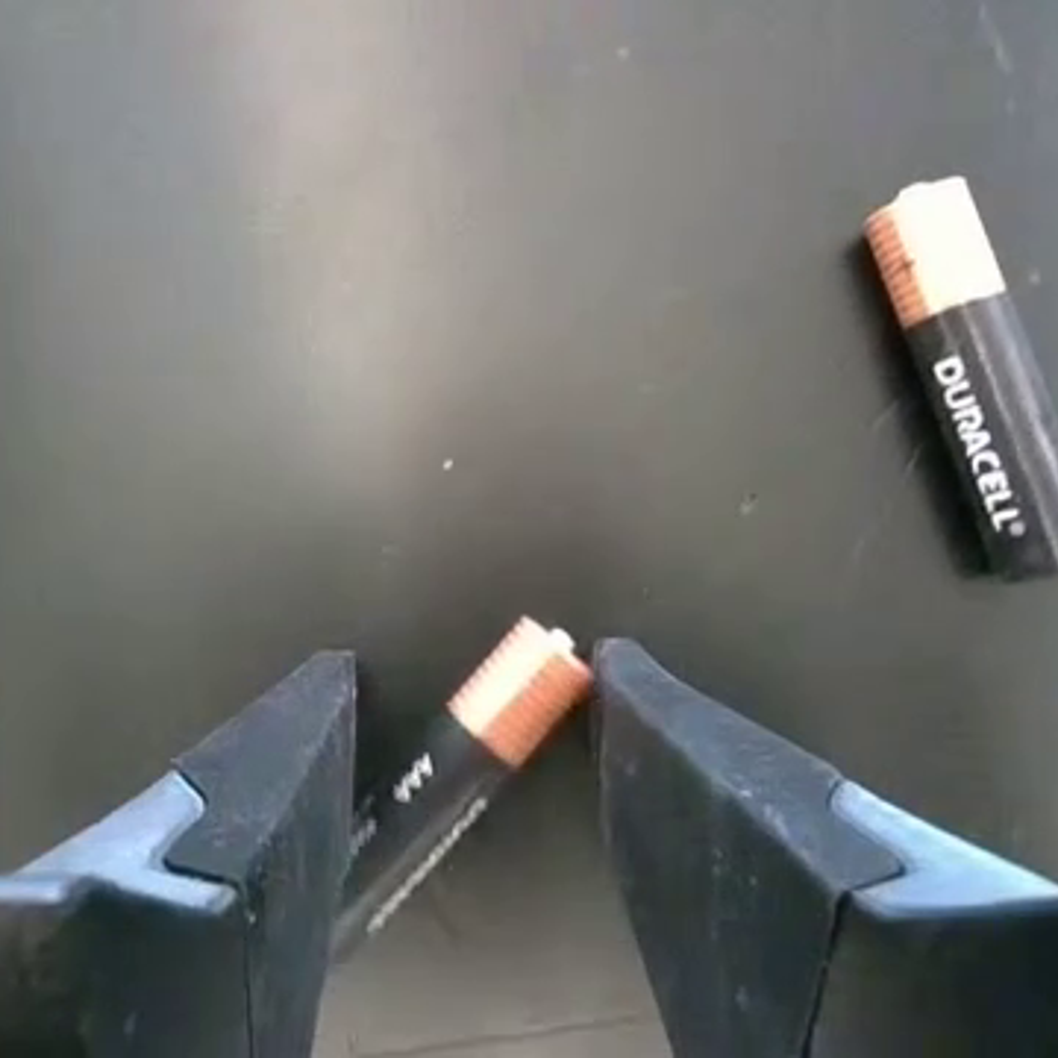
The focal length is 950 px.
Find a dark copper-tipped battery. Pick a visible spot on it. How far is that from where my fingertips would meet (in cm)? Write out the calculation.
Where the fingertips would meet: at (478, 704), depth ≈ 11.0 cm
Dark copper-tipped battery: at (927, 236), depth ≈ 9.9 cm
Ahead = object depth − fingertip depth = 9.9 − 11.0 = -1.1 cm
Right of the fingertips ≈ 4.6 cm
Down from the fingertips ≈ -5.1 cm
Straight-line distance = √(ahead² + right² + down²) = √((-1.1)² + 4.6² + (-5.1)²) = 7.0 cm
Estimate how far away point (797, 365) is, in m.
0.10
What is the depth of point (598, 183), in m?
0.11
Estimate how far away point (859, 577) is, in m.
0.10
